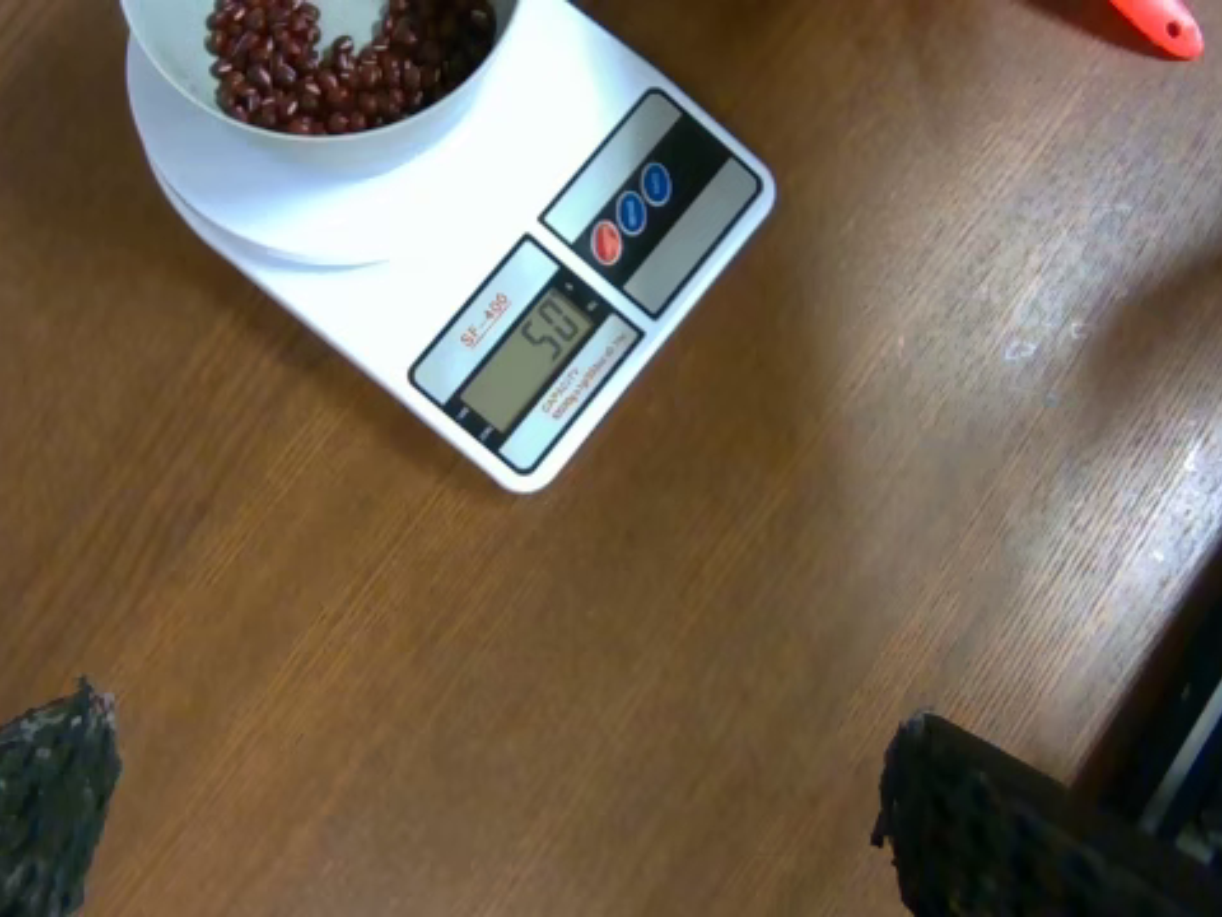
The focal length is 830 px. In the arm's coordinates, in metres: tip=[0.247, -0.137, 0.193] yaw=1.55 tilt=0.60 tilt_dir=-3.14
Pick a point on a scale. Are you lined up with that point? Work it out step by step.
Scale: at (497, 271)
Spot straight below the gripper: (515, 637)
Error right in the picture ≈ -0.008 m
Error up in the picture ≈ 0.128 m
Picture right, in the arm's axes = (cos(yaw), sin(yaw)) = (cos(1.55), sin(1.55)) = (0.021, 1.000)
Picture up, in the arm's axes = (-sin(yaw), cos(yaw)) = (-1.000, 0.021)
Move = error right * picture right + error up * picture up = -0.008 * (0.021, 1.000) + 0.128 * (-1.000, 0.021) = (-0.128, -0.005) m
Goal = tip + move = (0.247, -0.137) + (-0.128, -0.005) = (0.119, -0.142) m
Distance to move = sqrt((-0.128)^2 + (-0.005)^2) = 0.128 m
Lined up (within 0.02 m)? 0.128 >= 0.02, so no
